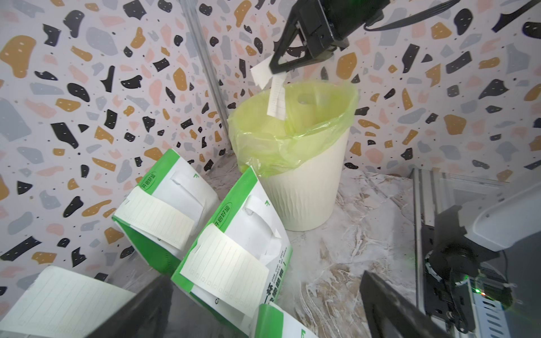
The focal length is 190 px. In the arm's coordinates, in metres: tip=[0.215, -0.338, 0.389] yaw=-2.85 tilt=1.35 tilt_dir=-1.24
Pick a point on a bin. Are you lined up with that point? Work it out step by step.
Bin: pixel (307, 187)
Spot straight below the gripper: below the image
Offset right in the image ≈ 0.056 m
Offset up in the image ≈ 0.260 m
Image right, in the arm's axes = (cos(yaw), sin(yaw)) = (cos(-2.85), sin(-2.85)) = (-0.958, -0.287)
Image up, in the arm's axes = (-sin(yaw), cos(yaw)) = (0.287, -0.958)
Move = offset right * image right + offset up * image up = 0.056 * (-0.958, -0.287) + 0.260 * (0.287, -0.958) = (0.021, -0.265) m
New position = tip + move = (0.215, -0.338) + (0.021, -0.265) = (0.236, -0.603) m
Distance to move = sqrt(0.021^2 + (-0.265)^2) = 0.266 m
Lined up (within 0.02 m)? 0.266 >= 0.02, so no
